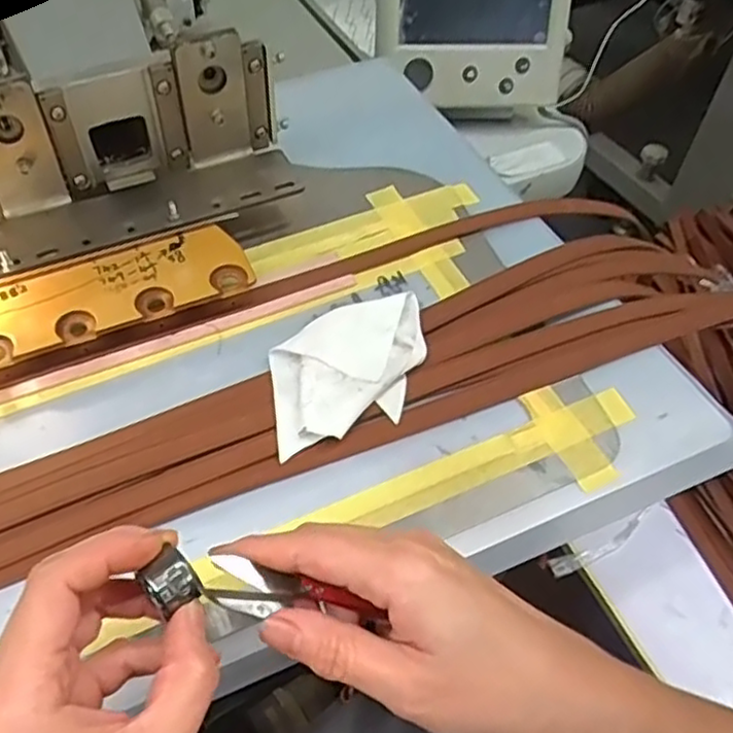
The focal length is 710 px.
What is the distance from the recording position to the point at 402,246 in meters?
0.517

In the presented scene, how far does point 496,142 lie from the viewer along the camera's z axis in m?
0.838

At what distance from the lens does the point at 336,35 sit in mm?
718

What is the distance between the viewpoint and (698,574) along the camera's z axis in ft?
2.424

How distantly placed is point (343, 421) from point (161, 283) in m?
0.154

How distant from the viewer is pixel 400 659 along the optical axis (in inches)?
9.50

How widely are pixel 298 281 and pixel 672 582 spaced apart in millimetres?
508

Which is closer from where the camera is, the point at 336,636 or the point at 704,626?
the point at 336,636

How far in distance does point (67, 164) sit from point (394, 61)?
40.2cm

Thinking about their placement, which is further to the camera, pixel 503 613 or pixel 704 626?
pixel 704 626

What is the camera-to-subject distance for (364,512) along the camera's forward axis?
0.386m

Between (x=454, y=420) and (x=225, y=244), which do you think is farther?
(x=225, y=244)

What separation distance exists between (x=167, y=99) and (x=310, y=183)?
0.135 m

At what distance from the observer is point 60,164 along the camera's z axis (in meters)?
0.465

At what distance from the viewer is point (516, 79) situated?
78.3 cm

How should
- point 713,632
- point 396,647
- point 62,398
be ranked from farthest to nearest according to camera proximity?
point 713,632, point 62,398, point 396,647

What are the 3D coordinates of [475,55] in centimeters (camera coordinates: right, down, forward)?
(11.2, -32.6, 76.4)

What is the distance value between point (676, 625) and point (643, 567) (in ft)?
0.196

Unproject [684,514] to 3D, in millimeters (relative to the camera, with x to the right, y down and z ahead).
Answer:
(334, 157, 770)

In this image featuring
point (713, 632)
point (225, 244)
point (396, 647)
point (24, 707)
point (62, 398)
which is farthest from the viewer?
point (713, 632)

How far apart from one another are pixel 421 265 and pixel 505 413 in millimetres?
134

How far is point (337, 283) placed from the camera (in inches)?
19.14

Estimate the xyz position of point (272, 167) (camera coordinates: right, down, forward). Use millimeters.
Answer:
(-69, -144, 517)
